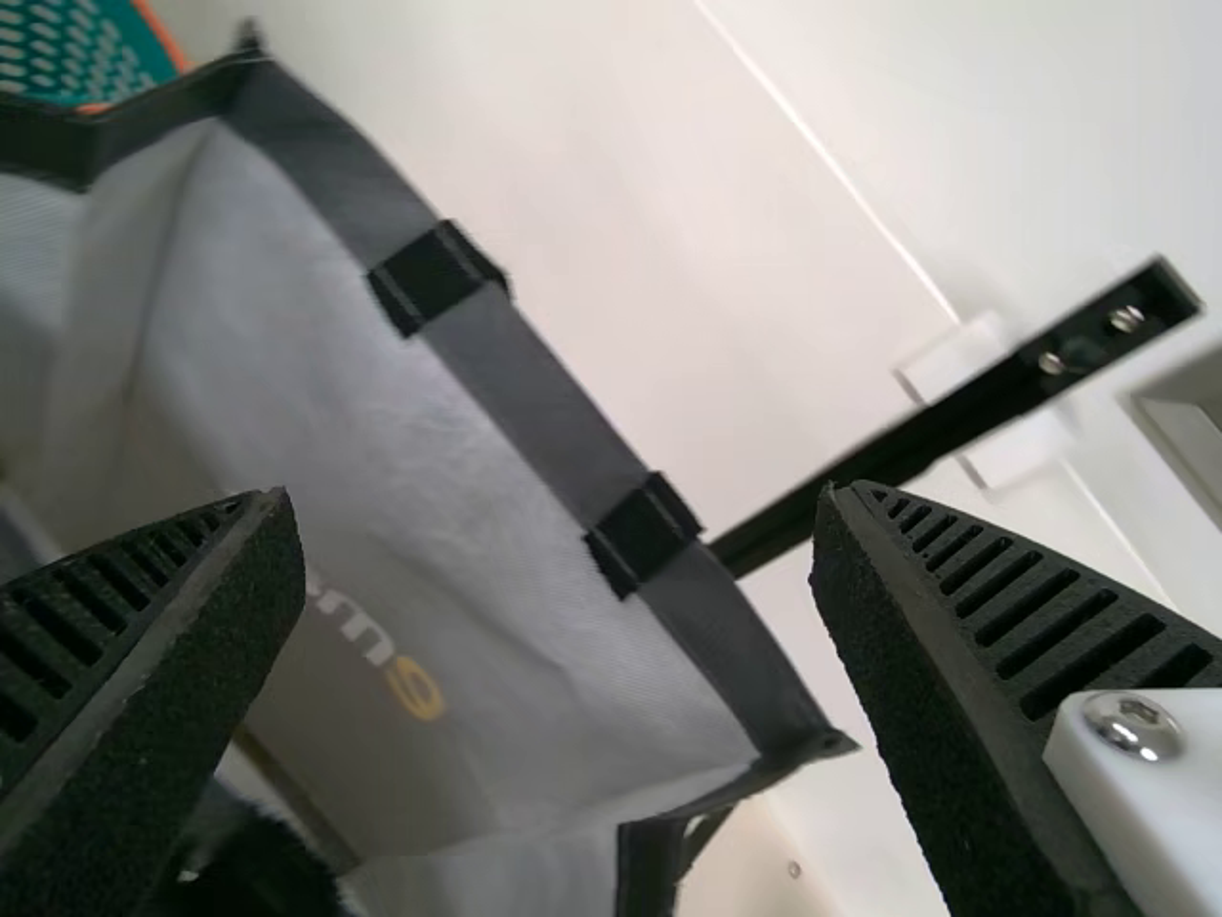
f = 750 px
est. length of the black strip at 652,526 ... 3.7 cm.
the black strip at 652,526 aperture needed ... 2.6 cm.
